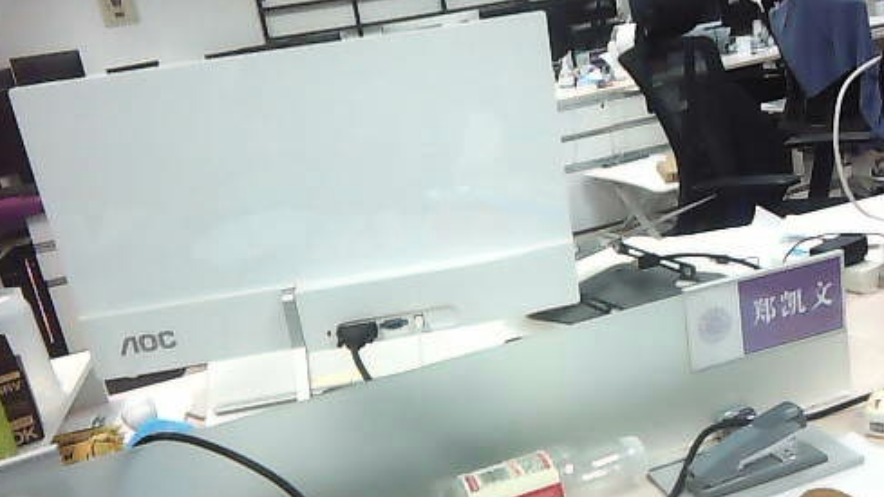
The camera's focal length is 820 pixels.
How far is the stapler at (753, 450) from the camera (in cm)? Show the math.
True size ≈ 10.8 cm
Edge pixels: (689, 473), (795, 435)
Size in the image = √((795 - 689)² + (473 - 435)²) = 113 px
Distance = focal length · true size / size in the image = 820 · 10.8 / 113 = 78.4 cm
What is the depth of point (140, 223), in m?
0.85
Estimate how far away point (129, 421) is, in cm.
99.4
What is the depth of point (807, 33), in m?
3.49
